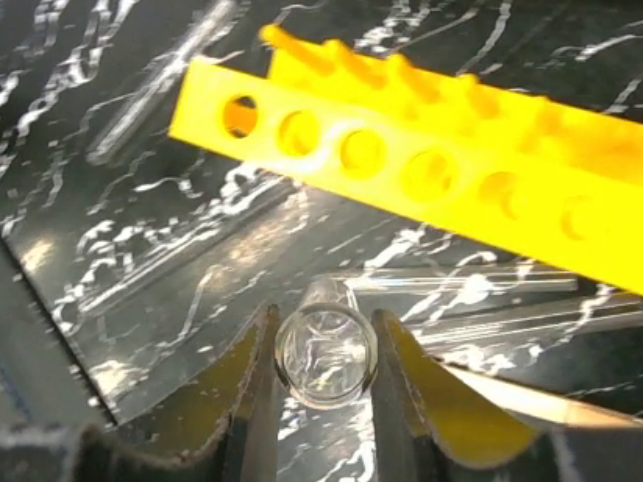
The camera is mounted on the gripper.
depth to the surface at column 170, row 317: 41.5 centimetres
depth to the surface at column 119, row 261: 43.0 centimetres
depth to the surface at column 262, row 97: 28.5 centimetres
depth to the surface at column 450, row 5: 34.2 centimetres
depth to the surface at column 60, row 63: 44.8 centimetres
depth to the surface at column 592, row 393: 31.7 centimetres
